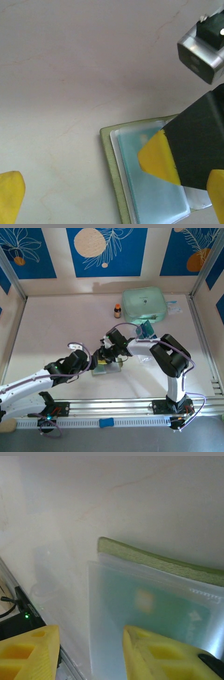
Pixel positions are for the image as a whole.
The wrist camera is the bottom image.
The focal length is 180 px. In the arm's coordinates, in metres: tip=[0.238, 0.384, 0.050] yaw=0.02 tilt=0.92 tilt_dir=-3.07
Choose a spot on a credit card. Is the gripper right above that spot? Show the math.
Credit card: at (159, 603)
Where the gripper would land: (134, 607)
Gap right in the picture ≈ 0.015 m
Gap up in the picture ≈ 0.015 m
Picture right, in the arm's axes = (cos(yaw), sin(yaw)) = (cos(0.02), sin(0.02)) = (1.000, 0.020)
Picture up, in the arm's axes = (-sin(yaw), cos(yaw)) = (-0.020, 1.000)
Move = gap right * picture right + gap up * picture up = 0.015 * (1.000, 0.020) + 0.015 * (-0.020, 1.000) = (0.015, 0.015) m
Target = tip + move = (0.238, 0.384) + (0.015, 0.015) = (0.253, 0.399) m
Length of the move = sqrt(0.015^2 + 0.015^2) = 0.021 m
Lined up (within 0.02 m)? 0.021 >= 0.02, so no
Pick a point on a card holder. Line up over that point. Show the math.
Card holder: at (164, 563)
Where the gripper would land: (134, 607)
Gap right in the picture ≈ 0.014 m
Gap up in the picture ≈ 0.037 m
Picture right, in the arm's axes = (cos(yaw), sin(yaw)) = (cos(0.02), sin(0.02)) = (1.000, 0.020)
Picture up, in the arm's axes = (-sin(yaw), cos(yaw)) = (-0.020, 1.000)
Move = gap right * picture right + gap up * picture up = 0.014 * (1.000, 0.020) + 0.037 * (-0.020, 1.000) = (0.013, 0.037) m
Target = tip + move = (0.238, 0.384) + (0.013, 0.037) = (0.251, 0.421) m
Length of the move = sqrt(0.013^2 + 0.037^2) = 0.039 m
Already lined up (within 0.02 m)? 0.039 >= 0.02, so no
